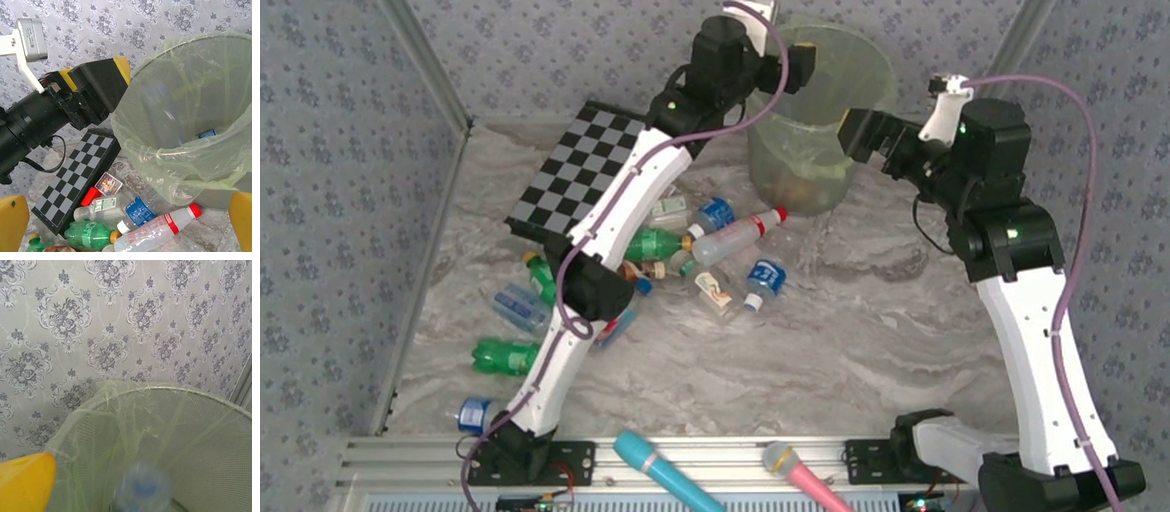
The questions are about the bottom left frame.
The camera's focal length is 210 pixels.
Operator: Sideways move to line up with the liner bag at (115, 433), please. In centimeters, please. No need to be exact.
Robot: The horizontal offset in the image from the tool tip to the liner bag at (115, 433) is 6 centimeters left.
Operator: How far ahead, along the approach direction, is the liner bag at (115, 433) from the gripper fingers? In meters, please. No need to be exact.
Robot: Ignoring sideways offset, the liner bag at (115, 433) is ahead of the fingertips along the gripper's axis by 0.16 meters.
